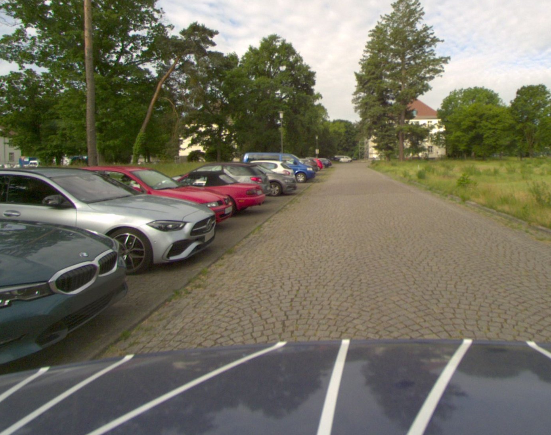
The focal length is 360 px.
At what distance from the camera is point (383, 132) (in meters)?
59.2

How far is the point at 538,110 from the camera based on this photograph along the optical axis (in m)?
41.8

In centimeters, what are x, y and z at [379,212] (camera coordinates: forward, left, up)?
(1039, -315, 12)

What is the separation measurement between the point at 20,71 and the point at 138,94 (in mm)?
29053

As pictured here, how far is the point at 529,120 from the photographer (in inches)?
1719

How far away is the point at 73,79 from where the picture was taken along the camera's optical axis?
44.7 m

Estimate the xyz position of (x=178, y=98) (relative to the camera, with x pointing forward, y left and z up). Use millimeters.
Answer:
(49854, 12491, 15924)

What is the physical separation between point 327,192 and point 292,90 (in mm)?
55494

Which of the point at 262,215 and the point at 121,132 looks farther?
the point at 121,132

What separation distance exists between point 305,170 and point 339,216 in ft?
44.1

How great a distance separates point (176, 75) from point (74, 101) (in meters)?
11.8

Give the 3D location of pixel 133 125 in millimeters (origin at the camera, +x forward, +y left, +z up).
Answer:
(49352, 17481, 11993)

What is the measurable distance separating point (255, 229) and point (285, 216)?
2.19 metres

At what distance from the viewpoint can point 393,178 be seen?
25496 mm

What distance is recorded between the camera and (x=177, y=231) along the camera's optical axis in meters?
5.66

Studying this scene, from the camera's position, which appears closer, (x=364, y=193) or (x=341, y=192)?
(x=364, y=193)

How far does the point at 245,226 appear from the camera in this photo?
9757 millimetres

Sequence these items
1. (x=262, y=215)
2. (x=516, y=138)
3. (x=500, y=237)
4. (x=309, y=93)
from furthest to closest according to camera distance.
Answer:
(x=309, y=93)
(x=516, y=138)
(x=262, y=215)
(x=500, y=237)

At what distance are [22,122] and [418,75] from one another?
64944mm

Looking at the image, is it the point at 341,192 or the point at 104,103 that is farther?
the point at 104,103

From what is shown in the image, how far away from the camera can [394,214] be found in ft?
32.4

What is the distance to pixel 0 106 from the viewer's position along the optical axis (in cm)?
6650

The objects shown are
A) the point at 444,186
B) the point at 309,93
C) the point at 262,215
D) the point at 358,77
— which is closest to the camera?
the point at 262,215
